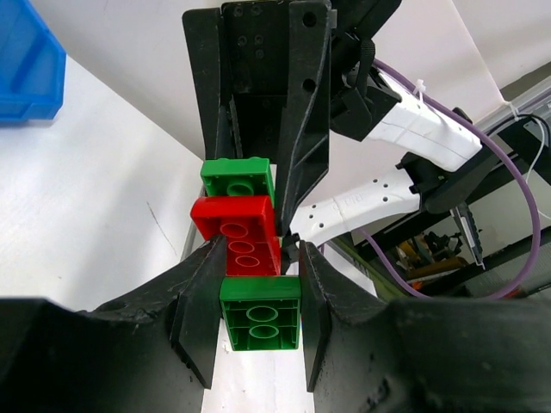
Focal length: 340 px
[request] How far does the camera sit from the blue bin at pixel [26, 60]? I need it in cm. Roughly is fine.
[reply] 44 centimeters
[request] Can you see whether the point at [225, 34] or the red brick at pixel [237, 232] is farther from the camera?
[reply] the point at [225, 34]
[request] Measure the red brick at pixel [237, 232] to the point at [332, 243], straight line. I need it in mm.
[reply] 899 millimeters
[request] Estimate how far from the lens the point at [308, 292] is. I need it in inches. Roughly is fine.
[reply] 4 inches
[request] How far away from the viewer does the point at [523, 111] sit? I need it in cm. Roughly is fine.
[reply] 67 centimeters
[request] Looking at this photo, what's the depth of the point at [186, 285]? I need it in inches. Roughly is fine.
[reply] 4 inches
